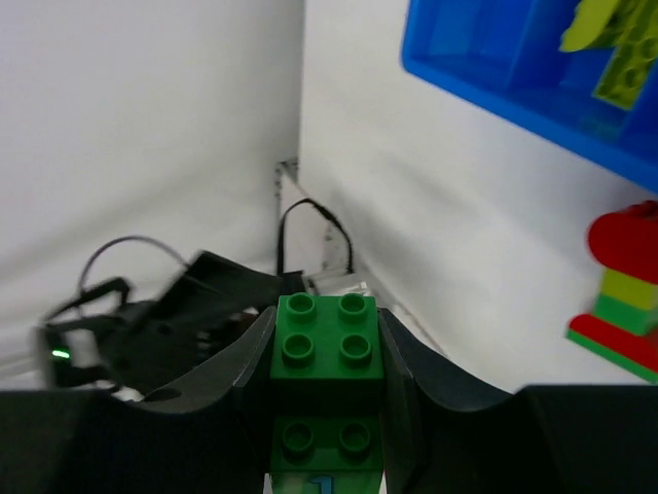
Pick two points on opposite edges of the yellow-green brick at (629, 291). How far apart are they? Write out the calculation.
Real span ≈ 1.8 cm
Edge pixels: (625, 303), (634, 278)
Span in the image = √((634 − 625)² + (303 − 278)²) = 27 px
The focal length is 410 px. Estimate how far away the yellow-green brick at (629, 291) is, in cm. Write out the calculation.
Distance from the camera = focal length × real span / span in the image = 410 × 1.8 / 27 = 27.3 cm
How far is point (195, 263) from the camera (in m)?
0.296
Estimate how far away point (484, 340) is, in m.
0.429
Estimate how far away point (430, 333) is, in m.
0.515
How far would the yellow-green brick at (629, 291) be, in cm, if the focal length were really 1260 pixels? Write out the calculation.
Distance from the camera = focal length × real span / span in the image = 1260 × 1.8 / 27 = 84.0 cm
